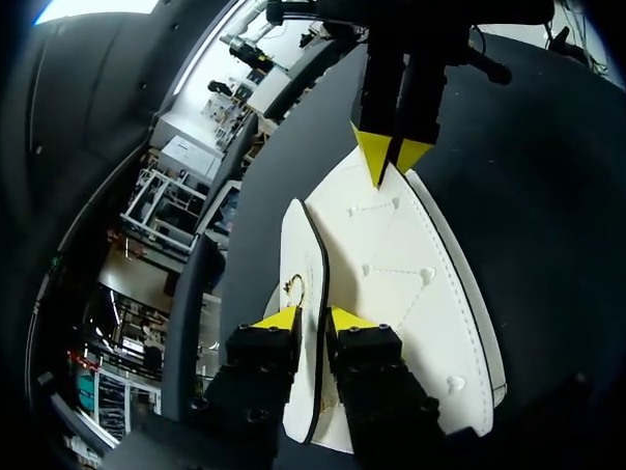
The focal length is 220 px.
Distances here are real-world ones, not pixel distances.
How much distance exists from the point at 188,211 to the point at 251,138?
8.056 ft

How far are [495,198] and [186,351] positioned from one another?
99.4 centimetres

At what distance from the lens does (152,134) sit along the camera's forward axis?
4.098 meters

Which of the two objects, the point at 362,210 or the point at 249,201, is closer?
the point at 362,210

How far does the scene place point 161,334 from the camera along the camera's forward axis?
4.059 m

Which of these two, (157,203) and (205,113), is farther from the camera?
(205,113)

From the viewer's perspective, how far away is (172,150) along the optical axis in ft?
12.600

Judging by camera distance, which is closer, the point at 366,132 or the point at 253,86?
the point at 366,132

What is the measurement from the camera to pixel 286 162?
0.463m

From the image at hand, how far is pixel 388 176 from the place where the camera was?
0.414 ft

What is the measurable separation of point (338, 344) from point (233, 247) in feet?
1.597

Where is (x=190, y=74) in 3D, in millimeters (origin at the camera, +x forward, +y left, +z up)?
(3562, 2942, 3815)

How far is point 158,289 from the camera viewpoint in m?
3.917

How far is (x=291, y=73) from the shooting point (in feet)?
4.568

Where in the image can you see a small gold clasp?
(289, 286)

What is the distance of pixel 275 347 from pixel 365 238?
0.275 ft

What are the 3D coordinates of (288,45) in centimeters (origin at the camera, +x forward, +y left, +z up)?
(340.5, 52.8, 409.5)

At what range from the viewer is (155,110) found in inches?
151.25
